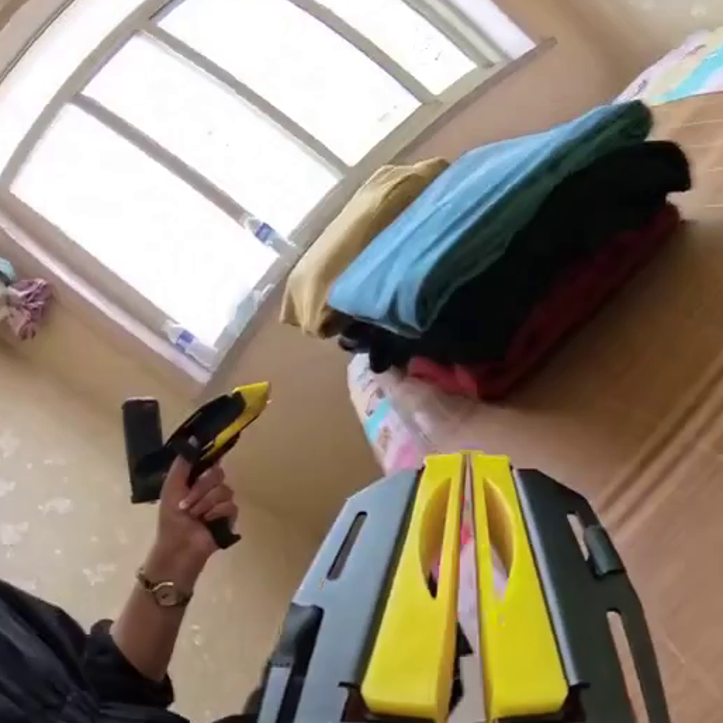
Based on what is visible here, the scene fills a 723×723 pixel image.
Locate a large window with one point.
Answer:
(207, 103)

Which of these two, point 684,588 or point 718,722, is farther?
point 684,588

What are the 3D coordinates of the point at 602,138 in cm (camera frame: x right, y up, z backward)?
(18.9, 20.8, -28.1)

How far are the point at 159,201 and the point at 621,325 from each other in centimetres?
171.5

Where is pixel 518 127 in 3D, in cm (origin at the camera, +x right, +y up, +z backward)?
(54.1, 95.4, -137.4)

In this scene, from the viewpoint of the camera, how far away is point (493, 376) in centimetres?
37.6

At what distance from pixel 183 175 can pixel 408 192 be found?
1.309 m

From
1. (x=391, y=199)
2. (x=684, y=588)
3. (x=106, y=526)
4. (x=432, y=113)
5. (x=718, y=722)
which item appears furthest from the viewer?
(x=432, y=113)

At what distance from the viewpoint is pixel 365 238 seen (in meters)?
0.594

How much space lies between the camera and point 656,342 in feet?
0.877

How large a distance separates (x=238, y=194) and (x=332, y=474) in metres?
1.215

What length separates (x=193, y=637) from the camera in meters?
0.866

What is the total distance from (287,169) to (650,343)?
1575 millimetres

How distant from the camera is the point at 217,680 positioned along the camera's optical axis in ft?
2.541

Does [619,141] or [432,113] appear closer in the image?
[619,141]

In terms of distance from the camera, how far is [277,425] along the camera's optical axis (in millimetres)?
1611

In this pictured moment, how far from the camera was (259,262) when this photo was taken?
1591 mm

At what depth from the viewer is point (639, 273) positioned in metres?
0.341
